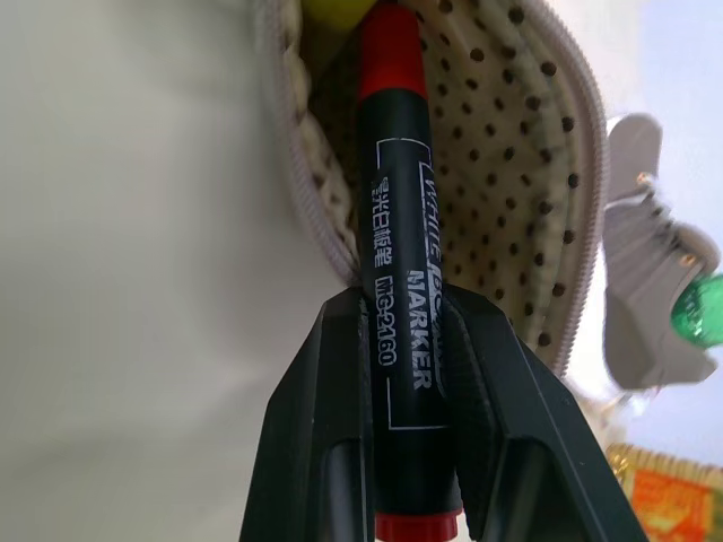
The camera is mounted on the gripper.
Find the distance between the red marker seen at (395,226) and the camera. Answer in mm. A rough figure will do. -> about 96 millimeters
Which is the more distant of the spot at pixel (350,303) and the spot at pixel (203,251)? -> the spot at pixel (203,251)
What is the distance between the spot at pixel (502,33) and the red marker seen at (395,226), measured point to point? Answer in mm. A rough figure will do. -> about 58 millimeters
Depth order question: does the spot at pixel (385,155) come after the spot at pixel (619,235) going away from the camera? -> nope
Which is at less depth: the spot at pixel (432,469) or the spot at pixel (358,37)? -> the spot at pixel (432,469)
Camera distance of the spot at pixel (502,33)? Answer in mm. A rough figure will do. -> about 109 millimeters
